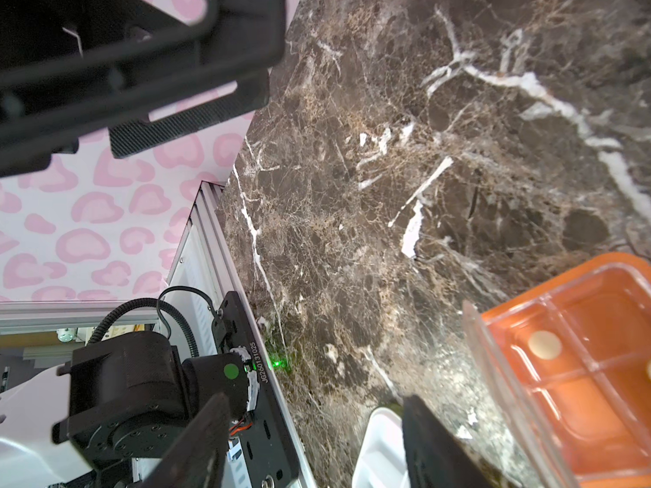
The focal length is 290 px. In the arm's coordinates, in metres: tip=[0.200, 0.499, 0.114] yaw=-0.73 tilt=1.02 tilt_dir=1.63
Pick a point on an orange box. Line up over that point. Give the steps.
Orange box: pixel (601, 375)
Spot straight below the gripper: (455, 366)
Offset right in the picture ~ 0.061 m
Offset up in the picture ~ 0.007 m (measured in the arm's xy plane; from this camera angle, the point appears below the landing spot)
Picture right, in the arm's axes = (cos(yaw), sin(yaw)) = (cos(-0.73), sin(-0.73)) = (0.745, -0.667)
Picture up, in the arm's axes = (-sin(yaw), cos(yaw)) = (0.667, 0.745)
Move = offset right * picture right + offset up * picture up = 0.061 * (0.745, -0.667) + 0.007 * (0.667, 0.745) = (0.050, -0.035) m
Goal = tip + move = (0.200, 0.499) + (0.050, -0.035) = (0.250, 0.464) m
Length of the move = sqrt(0.050**2 + (-0.035)**2) = 0.061 m
Lined up before the move (within 0.02 m)? 0.061 >= 0.02, so no
